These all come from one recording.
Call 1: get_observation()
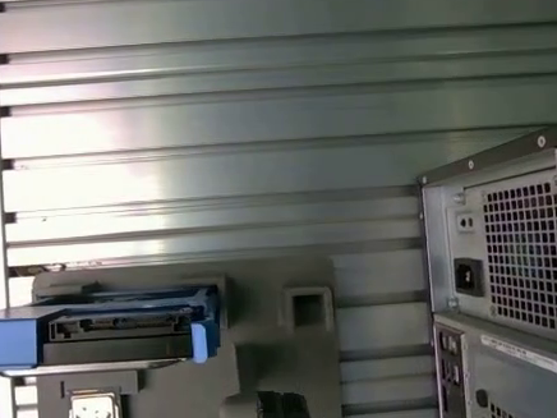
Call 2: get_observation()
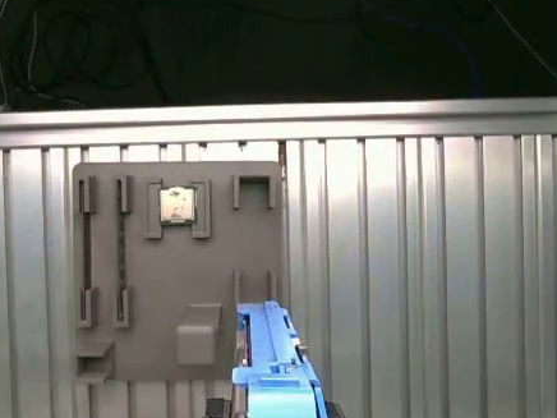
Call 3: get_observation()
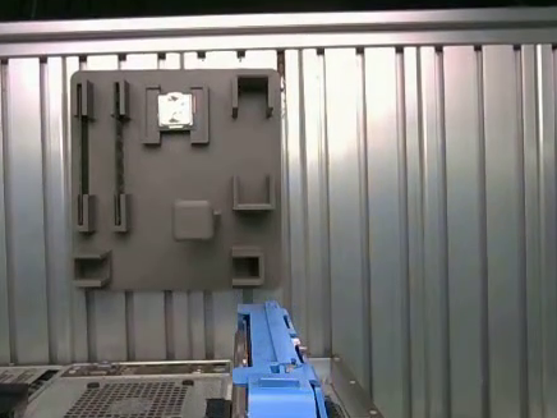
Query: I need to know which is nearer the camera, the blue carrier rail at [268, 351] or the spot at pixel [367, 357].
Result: blue carrier rail at [268, 351]
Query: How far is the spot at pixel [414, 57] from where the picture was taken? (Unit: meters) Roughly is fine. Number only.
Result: 0.52
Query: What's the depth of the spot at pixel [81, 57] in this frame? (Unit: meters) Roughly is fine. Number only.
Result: 0.50
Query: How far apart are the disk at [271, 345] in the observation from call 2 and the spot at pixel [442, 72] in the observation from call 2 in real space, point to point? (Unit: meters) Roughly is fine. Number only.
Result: 1.35
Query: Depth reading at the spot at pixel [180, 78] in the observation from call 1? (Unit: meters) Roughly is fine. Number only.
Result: 0.38
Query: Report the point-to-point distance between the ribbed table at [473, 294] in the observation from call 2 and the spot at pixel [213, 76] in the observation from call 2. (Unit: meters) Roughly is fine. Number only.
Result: 0.99
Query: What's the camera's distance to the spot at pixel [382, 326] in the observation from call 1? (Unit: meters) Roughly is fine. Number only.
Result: 0.38
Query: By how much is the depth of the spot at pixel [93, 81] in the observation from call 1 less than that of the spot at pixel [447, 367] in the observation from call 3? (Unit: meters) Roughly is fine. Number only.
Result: 0.15
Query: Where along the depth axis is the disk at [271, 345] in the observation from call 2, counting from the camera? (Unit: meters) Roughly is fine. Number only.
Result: 0.18
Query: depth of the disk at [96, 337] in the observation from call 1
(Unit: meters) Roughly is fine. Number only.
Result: 0.21
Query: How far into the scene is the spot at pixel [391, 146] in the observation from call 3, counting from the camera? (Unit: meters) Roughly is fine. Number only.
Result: 0.52
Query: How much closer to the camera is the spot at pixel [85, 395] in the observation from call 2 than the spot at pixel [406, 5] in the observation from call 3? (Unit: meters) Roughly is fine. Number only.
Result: 0.86
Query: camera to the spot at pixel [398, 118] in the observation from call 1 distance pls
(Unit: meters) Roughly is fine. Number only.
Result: 0.39
